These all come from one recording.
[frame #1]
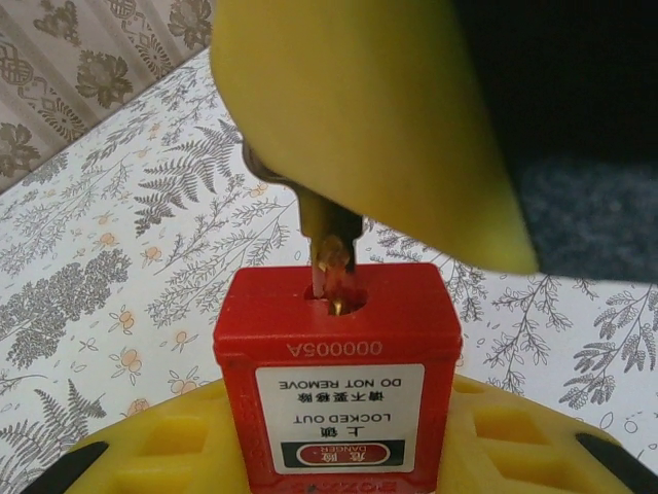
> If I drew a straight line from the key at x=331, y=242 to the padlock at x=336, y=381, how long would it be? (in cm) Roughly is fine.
2 cm
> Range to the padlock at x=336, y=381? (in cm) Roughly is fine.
6 cm
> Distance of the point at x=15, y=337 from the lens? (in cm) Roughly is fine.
34 cm
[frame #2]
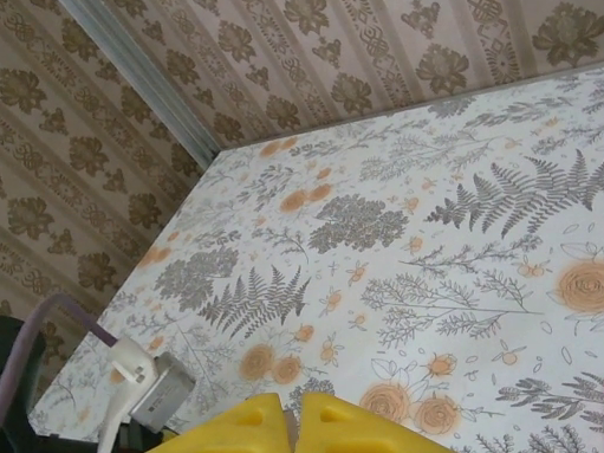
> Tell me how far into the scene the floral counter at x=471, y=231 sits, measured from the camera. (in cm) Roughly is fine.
42 cm
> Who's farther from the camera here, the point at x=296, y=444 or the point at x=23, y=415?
The point at x=23, y=415
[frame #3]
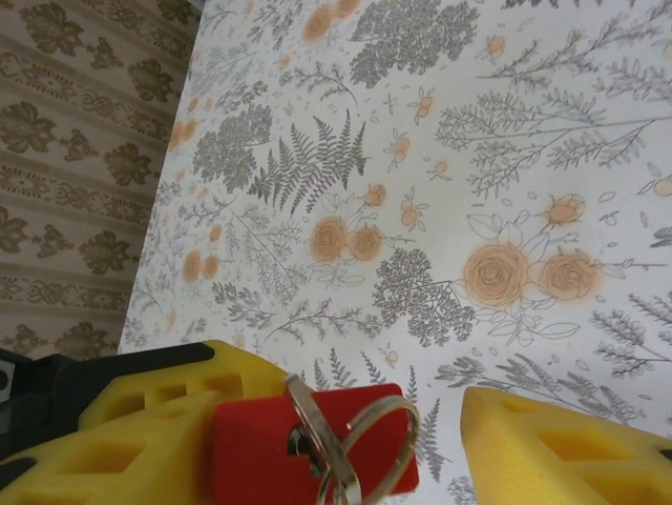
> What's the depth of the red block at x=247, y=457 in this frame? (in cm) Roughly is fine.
8 cm
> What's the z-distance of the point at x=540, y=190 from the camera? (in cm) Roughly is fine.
25 cm
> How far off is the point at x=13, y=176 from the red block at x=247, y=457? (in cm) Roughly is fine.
63 cm
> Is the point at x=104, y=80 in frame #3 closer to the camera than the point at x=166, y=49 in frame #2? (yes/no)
Yes
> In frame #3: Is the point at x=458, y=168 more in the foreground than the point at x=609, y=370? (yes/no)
No
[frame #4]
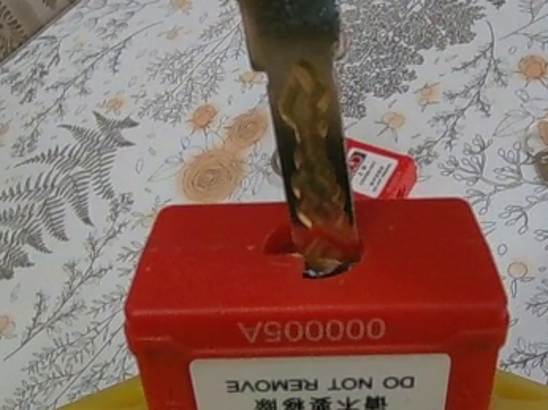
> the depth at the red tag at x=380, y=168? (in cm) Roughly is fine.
34 cm
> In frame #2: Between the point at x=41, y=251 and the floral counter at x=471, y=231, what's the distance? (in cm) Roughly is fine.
63 cm
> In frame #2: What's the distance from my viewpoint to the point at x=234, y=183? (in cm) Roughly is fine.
75 cm
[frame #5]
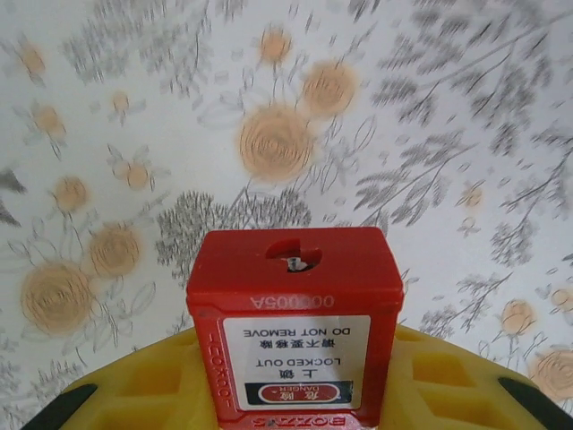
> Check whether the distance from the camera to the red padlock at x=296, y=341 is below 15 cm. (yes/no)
Yes
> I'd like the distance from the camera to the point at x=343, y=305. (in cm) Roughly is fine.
6 cm
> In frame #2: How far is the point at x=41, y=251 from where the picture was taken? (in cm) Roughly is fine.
70 cm
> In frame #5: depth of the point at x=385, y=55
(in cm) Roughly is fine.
19 cm
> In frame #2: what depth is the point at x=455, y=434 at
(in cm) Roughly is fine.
31 cm
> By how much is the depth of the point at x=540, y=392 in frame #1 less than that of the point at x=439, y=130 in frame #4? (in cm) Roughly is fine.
13 cm
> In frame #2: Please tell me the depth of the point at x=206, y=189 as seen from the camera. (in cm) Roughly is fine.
79 cm
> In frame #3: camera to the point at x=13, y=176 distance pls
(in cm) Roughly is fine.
53 cm
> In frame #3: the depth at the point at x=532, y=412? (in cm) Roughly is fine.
8 cm
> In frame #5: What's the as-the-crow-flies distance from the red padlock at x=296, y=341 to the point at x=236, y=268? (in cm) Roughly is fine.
2 cm
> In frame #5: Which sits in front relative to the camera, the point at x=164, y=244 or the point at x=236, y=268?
The point at x=236, y=268
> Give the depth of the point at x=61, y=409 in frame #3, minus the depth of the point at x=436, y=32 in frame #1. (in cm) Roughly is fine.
8 cm
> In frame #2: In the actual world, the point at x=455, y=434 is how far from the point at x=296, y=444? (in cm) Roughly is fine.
28 cm
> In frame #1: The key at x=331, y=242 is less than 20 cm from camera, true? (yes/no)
Yes
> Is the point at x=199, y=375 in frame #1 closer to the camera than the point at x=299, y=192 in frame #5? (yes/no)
No
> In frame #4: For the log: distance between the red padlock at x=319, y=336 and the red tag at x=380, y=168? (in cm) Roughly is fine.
28 cm
